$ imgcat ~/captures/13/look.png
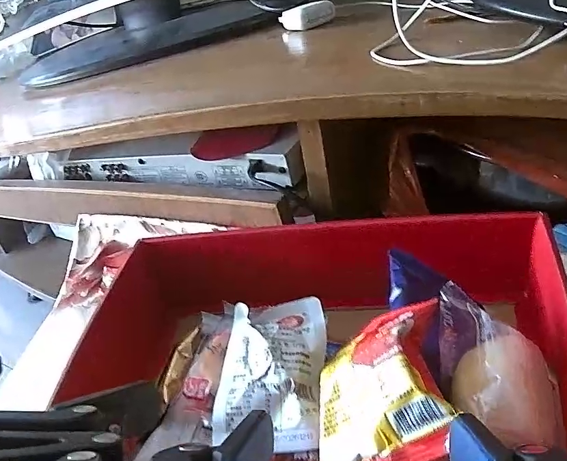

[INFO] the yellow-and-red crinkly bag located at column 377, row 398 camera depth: 21 cm
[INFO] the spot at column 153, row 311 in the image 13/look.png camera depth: 36 cm
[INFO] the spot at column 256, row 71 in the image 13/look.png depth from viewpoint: 44 cm
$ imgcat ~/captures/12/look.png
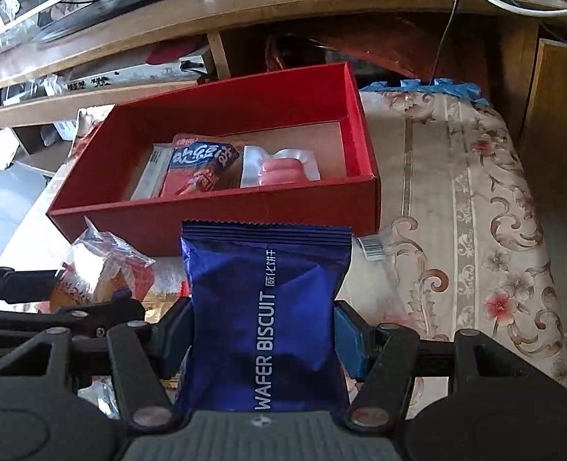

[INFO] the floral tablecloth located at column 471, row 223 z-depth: 28 cm
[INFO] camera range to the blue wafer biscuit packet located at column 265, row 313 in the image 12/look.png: 14 cm
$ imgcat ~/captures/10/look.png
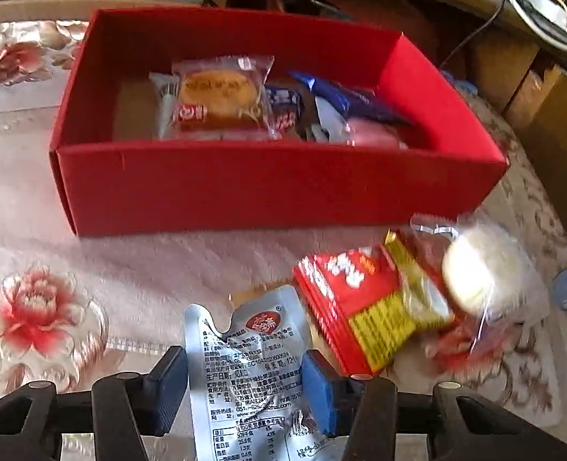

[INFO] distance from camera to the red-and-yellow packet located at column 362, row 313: 21 cm
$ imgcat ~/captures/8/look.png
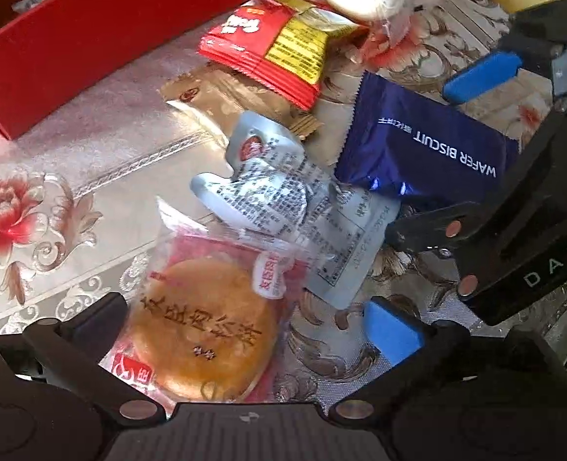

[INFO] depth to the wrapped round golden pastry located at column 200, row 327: 12 cm
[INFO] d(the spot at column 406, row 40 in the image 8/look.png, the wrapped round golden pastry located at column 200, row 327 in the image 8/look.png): 23 cm
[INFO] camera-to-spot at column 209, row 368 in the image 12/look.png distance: 12 cm
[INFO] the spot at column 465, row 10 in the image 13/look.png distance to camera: 44 cm
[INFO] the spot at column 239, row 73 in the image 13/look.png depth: 45 cm
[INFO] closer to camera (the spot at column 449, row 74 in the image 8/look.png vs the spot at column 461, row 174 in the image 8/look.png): the spot at column 461, row 174 in the image 8/look.png
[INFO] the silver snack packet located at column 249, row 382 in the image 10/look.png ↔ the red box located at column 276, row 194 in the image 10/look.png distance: 12 cm
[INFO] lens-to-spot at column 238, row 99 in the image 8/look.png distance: 18 cm
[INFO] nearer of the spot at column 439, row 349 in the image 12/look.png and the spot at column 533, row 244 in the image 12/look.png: the spot at column 439, row 349 in the image 12/look.png
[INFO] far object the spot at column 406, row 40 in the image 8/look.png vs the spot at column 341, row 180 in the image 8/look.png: the spot at column 406, row 40 in the image 8/look.png
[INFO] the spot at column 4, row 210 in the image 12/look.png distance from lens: 98 cm
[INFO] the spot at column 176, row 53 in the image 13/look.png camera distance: 59 cm
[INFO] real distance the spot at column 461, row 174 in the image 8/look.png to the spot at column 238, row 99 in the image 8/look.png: 12 cm
